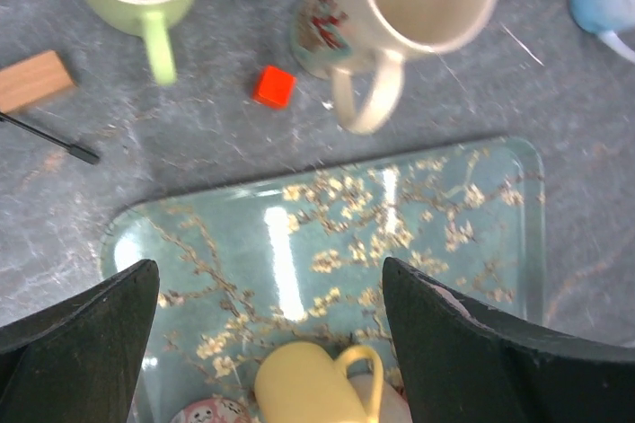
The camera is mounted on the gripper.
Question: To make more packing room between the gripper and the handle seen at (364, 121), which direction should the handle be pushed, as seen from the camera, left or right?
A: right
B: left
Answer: A: right

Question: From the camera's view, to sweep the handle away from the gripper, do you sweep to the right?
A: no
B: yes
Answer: B: yes

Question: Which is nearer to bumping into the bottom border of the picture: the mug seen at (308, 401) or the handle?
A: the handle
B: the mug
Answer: B: the mug

